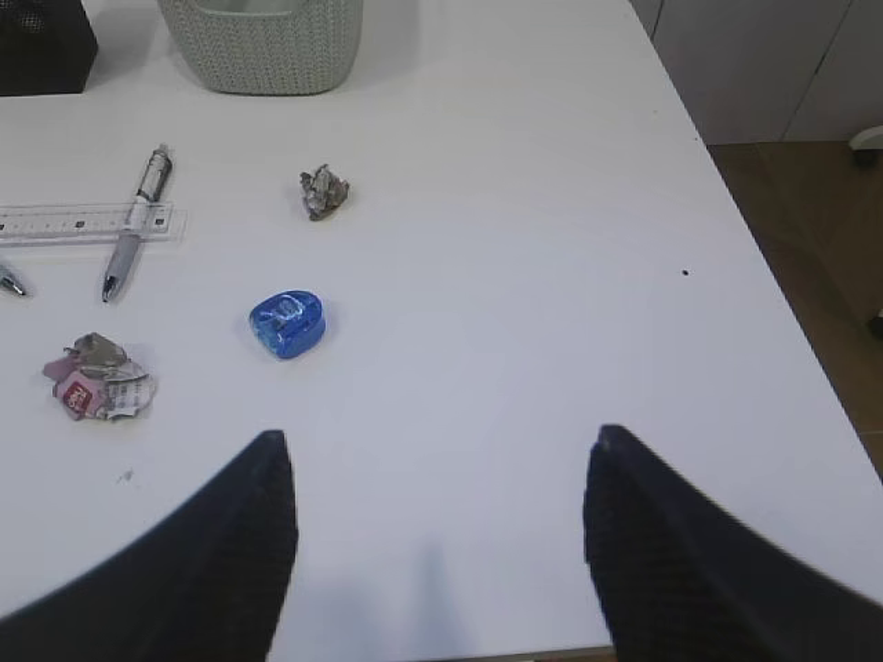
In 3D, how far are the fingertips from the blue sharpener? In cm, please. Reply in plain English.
Measured at the fingertips, my distance to the blue sharpener is 28.1 cm.
